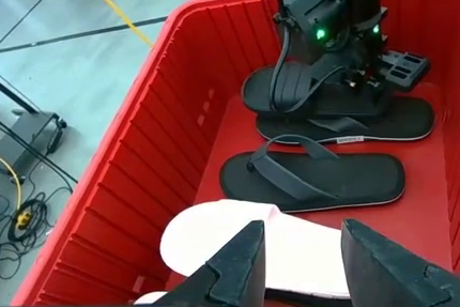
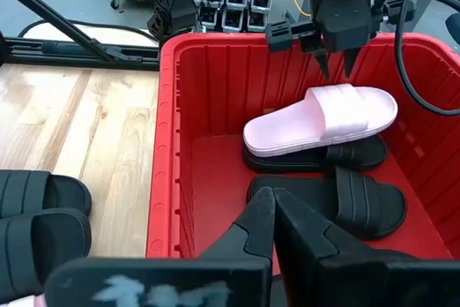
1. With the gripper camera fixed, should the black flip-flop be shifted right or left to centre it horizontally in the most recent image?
Left
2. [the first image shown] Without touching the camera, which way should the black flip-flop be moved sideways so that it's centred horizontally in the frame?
Left
